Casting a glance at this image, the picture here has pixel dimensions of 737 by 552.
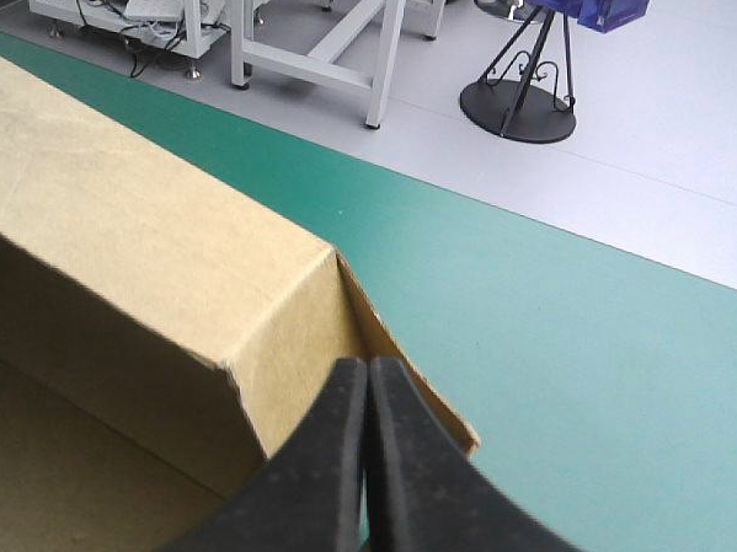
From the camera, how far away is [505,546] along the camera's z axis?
0.211ft

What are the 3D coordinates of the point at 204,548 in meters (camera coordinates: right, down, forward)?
(-0.016, 0.027, 0.062)

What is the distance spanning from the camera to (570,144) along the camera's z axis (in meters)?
2.205

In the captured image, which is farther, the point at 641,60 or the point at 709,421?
the point at 641,60

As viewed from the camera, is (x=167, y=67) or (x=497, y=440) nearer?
(x=497, y=440)

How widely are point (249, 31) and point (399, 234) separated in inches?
77.16

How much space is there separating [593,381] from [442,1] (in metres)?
2.576

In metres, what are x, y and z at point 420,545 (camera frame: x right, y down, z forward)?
(0.005, 0.027, 0.064)

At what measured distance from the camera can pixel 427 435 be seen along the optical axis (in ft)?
0.297

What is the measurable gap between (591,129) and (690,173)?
14.88 inches

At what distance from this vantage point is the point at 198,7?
2.219m

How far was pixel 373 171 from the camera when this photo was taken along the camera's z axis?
2.386 ft

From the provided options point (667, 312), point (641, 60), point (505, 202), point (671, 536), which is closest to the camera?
point (671, 536)

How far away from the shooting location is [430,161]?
2.029m

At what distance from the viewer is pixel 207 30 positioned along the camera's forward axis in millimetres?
2382

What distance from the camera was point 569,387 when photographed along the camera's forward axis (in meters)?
0.537

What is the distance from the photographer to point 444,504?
73mm

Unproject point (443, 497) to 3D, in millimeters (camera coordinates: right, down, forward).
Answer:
(9, 26, 75)

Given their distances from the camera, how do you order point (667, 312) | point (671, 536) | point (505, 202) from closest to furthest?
1. point (671, 536)
2. point (667, 312)
3. point (505, 202)

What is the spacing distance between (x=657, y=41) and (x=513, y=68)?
926mm

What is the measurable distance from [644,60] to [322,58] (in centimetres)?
151.4

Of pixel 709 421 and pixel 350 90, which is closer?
pixel 709 421

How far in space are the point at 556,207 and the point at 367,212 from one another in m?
1.388
